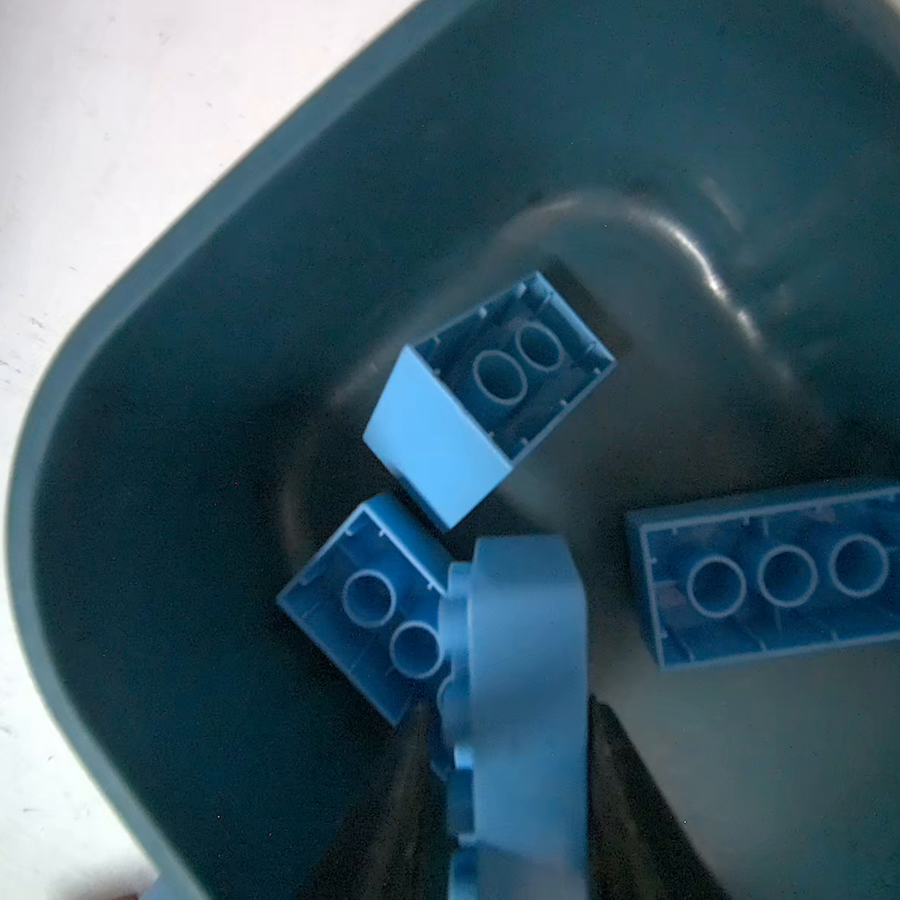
### For the fingers to point straight at the oblong light blue lego @ (364,598), how much horizontal and vertical travel is needed? Use cm. Reply in plain English.
Just 3.4 centimeters left and 0.1 centimeters up.

### Approach-axis distance from fingertips to the oblong light blue lego @ (364,598), please. Use cm. Reply in plain English.
Estimated 3.2 centimeters.

